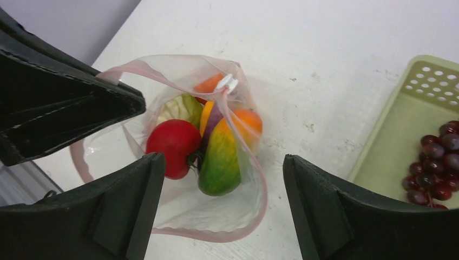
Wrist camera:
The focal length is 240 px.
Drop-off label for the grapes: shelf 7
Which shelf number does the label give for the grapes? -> The label says the grapes go on shelf 7.
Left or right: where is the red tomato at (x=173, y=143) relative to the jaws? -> left
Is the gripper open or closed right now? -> The gripper is open, with its black fingers spread apart.
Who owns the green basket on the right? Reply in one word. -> Unknown
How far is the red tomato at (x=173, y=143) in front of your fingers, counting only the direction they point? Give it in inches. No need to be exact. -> 4 inches
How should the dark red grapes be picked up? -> Lift them gently with a light grip so they don't get squashed or fall off the bunch.
